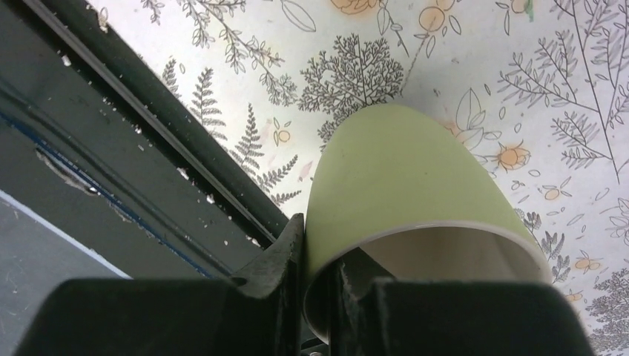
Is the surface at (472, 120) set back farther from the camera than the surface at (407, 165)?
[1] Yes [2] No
1
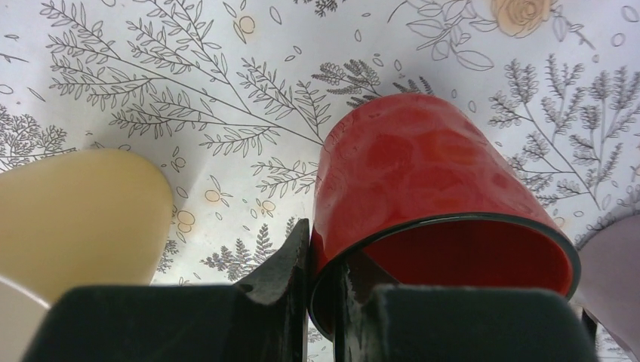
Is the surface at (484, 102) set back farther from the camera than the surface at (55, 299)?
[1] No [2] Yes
2
